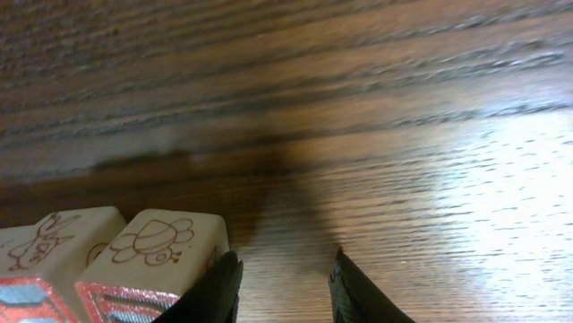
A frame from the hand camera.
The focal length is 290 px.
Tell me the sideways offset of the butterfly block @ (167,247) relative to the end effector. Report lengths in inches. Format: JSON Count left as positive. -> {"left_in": 1.3}
